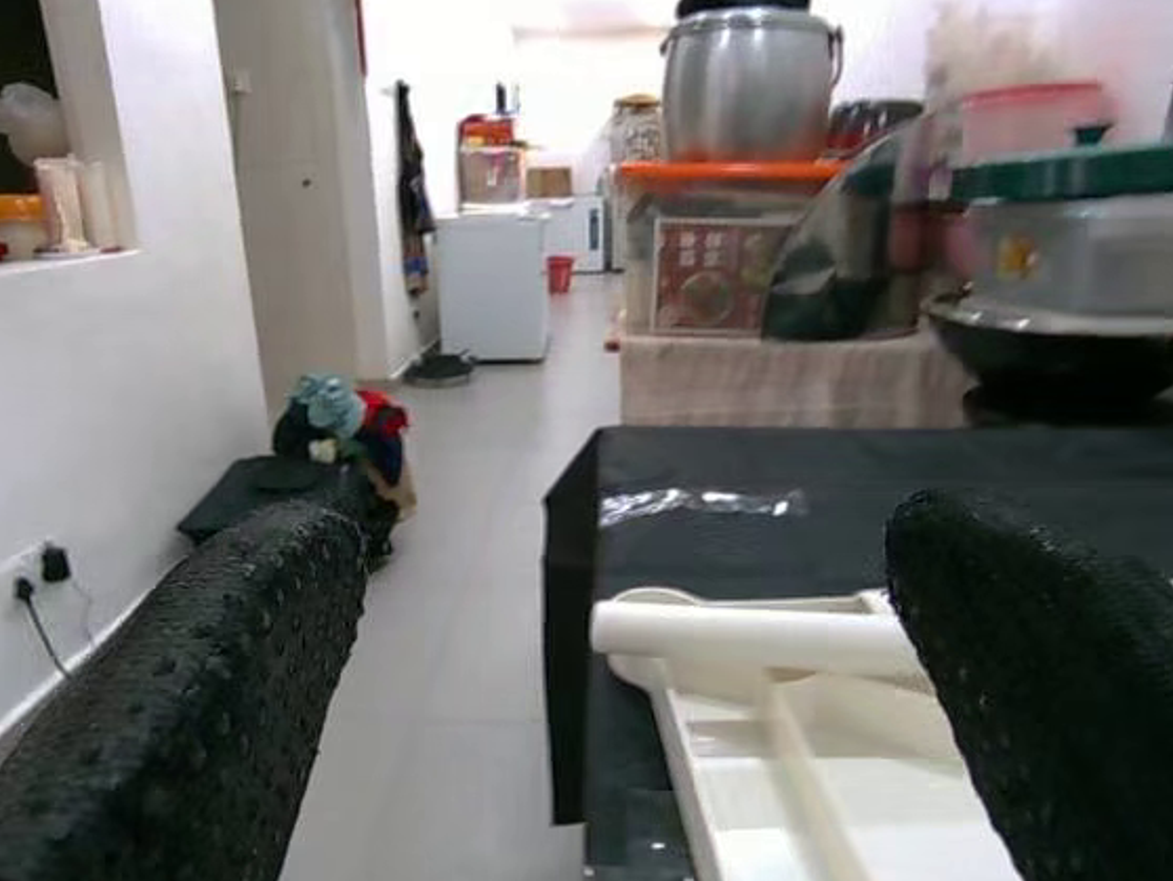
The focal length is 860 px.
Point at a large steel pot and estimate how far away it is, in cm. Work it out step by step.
Position in the image: (753, 74)
Edges: (665, 84), (835, 84)
Apparent size = 835 - 665 = 170 px
Real size: about 25.5 cm
Distance from the camera = focal length * real size / apparent size = 860 * 25.5 / 170 = 129.0 cm
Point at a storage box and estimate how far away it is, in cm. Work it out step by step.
Position in the image: (734, 213)
Edges: (725, 166), (727, 334)
Apparent size = sqrt((727 - 725)^2 + (334 - 166)^2) = 168 px
Real size: about 24.9 cm
Distance from the camera = focal length * real size / apparent size = 860 * 24.9 / 168 = 127.5 cm
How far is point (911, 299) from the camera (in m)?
1.339
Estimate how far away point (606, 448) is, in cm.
80.9
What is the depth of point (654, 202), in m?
1.285
